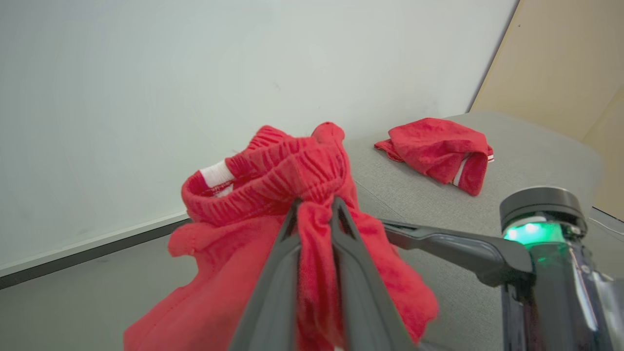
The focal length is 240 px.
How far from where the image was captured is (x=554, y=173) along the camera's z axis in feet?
1.854

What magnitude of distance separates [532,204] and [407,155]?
382 mm

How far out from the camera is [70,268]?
0.606 m

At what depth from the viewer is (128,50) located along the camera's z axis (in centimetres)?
46.6

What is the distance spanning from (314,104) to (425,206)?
52.5 cm

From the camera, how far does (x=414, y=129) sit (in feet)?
1.796

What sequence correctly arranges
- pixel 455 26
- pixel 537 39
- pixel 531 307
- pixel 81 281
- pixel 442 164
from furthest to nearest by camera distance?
pixel 537 39, pixel 455 26, pixel 81 281, pixel 442 164, pixel 531 307

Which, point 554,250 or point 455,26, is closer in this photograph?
point 554,250

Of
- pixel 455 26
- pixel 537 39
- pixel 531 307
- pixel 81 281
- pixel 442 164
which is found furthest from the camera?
pixel 537 39

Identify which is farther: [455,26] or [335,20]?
[455,26]

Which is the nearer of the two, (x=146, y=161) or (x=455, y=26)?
(x=146, y=161)

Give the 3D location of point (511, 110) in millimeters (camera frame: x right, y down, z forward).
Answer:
(1127, -429, 1309)

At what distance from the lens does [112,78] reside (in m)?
0.475

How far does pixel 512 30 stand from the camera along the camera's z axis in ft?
4.009

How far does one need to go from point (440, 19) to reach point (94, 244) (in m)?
1.422

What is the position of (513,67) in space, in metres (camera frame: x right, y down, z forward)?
(1.101, -0.652, 1.255)

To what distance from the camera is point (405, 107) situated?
1125 mm

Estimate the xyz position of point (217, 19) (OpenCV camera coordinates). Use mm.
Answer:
(-216, -380, 527)

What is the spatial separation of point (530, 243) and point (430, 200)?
13.69 inches

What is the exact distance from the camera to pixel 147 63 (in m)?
0.496

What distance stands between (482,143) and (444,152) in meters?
0.066

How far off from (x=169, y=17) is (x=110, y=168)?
1.223 feet

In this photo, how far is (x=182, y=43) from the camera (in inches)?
20.22
